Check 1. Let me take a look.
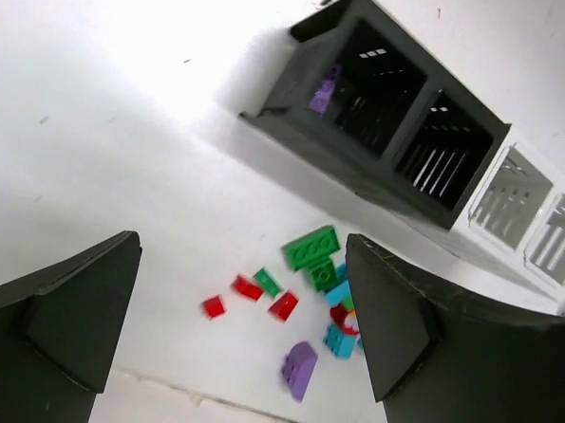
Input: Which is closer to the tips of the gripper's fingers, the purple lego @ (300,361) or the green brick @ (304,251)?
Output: green brick
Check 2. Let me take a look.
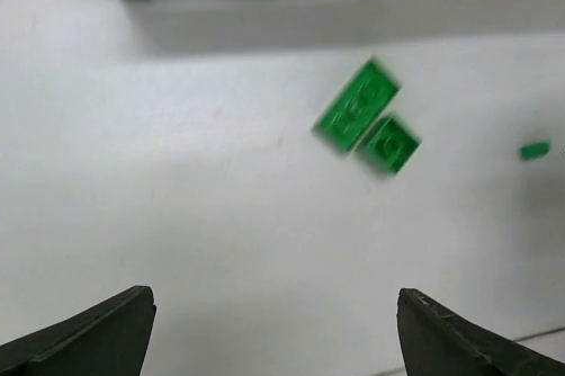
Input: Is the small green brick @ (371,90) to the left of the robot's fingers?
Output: No
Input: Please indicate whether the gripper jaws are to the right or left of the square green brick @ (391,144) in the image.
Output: left
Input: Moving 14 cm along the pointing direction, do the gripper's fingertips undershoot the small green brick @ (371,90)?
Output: Yes
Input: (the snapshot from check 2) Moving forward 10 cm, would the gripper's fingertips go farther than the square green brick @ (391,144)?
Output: No
